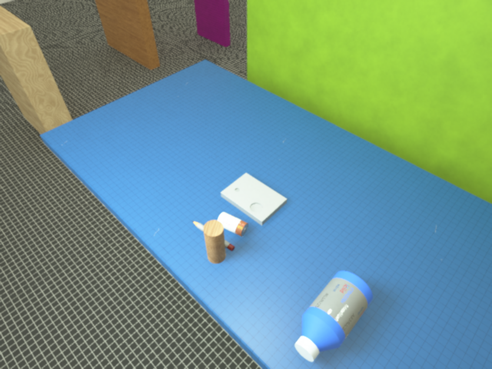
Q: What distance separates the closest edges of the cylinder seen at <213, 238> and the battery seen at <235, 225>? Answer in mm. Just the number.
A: 34
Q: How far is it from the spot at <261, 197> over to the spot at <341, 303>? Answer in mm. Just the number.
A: 257
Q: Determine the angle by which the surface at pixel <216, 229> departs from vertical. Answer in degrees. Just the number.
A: 90
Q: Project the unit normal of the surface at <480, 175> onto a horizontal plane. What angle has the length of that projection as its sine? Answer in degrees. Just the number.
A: 90
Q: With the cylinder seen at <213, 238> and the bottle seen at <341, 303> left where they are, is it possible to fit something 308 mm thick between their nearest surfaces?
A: No.
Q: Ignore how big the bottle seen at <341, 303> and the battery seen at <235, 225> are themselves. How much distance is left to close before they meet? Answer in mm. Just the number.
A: 166
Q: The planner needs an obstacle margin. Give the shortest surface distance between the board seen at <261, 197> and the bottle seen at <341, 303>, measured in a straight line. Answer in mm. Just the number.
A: 159
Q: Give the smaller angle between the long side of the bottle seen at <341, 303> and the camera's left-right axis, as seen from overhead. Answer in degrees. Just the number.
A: 47
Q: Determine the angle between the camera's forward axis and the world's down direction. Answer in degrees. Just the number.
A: 43
